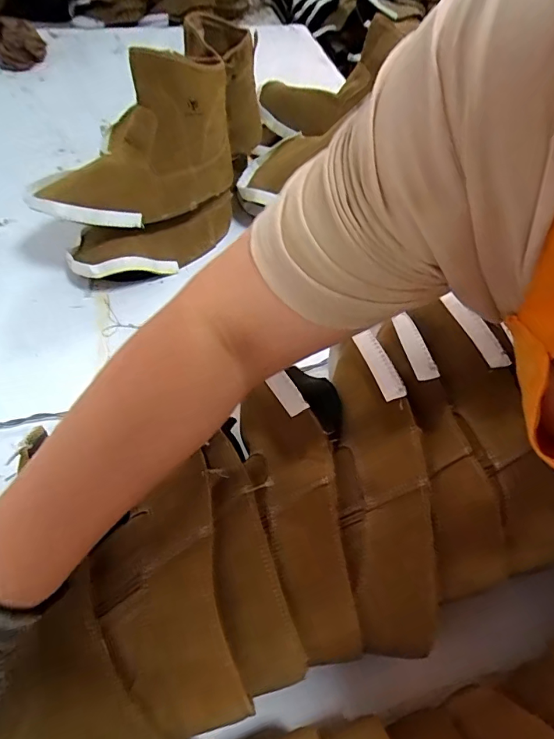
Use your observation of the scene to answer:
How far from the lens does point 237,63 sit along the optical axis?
66.6 cm

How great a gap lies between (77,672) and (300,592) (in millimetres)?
143

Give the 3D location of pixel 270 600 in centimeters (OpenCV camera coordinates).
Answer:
(-0.4, 15.3, 30.1)

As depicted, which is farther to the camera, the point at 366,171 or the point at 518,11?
the point at 366,171

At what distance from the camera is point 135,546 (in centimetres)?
31.7

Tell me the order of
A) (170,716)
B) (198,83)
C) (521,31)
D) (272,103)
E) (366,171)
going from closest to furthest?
(521,31)
(366,171)
(170,716)
(198,83)
(272,103)

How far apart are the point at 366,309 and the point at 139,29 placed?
137.0cm

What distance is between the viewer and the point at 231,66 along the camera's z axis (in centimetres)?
65.5

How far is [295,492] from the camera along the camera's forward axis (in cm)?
33.0

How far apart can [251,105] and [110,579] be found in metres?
0.701

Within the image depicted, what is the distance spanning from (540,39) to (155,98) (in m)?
0.493

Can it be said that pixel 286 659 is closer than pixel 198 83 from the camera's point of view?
Yes

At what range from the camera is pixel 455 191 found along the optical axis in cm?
19.5

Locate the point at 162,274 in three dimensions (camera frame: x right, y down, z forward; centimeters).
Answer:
(-16.3, -13.5, 64.8)

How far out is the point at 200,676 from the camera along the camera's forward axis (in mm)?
276

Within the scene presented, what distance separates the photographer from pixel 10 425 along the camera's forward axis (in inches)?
19.44

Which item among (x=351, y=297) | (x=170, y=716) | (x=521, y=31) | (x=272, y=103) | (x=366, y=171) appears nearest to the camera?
(x=521, y=31)

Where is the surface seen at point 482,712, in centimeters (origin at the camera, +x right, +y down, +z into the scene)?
(13.3, 22.3, 29.5)

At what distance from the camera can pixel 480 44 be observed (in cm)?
16.4

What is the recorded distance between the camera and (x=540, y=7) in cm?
15.2

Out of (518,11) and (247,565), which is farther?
(247,565)

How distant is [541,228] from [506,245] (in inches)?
0.73

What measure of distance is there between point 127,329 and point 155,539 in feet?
1.125
